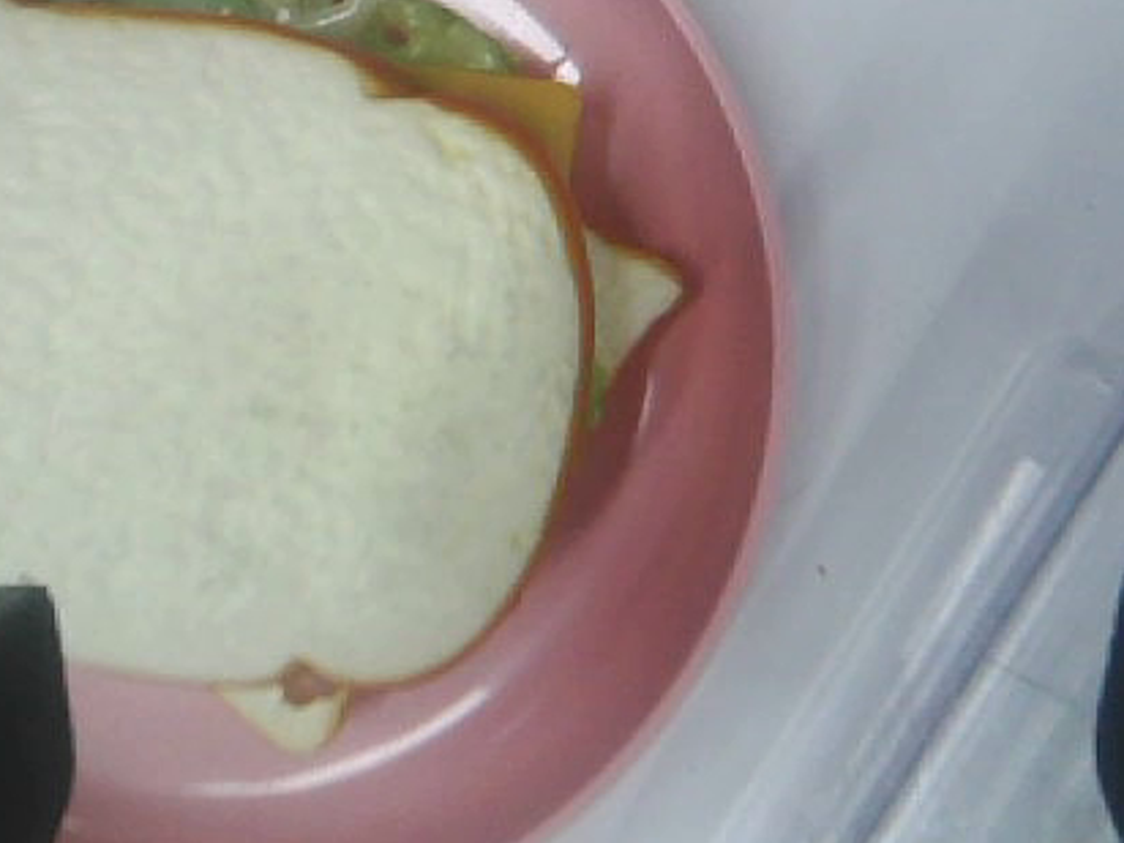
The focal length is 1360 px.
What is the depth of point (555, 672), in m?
0.247
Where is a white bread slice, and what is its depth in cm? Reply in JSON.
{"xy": [195, 334], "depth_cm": 20.7}
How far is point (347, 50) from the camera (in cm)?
21.0
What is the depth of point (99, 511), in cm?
20.9
